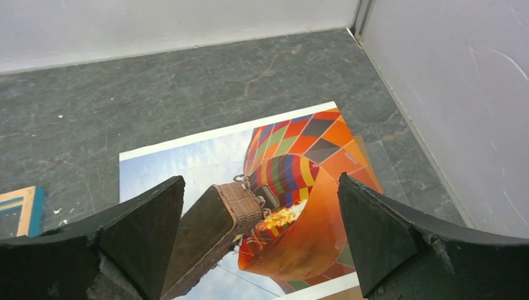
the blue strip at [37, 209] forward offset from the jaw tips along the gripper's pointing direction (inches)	4
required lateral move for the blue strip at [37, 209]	left
